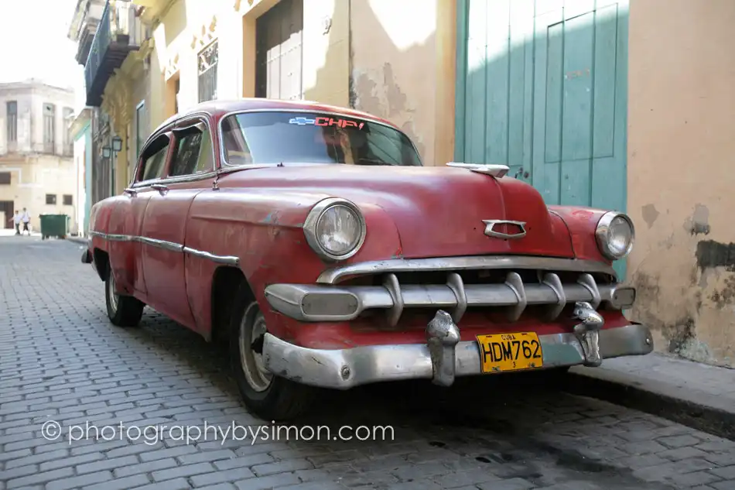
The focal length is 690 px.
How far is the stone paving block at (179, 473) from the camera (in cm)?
265.0
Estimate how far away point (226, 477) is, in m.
2.609
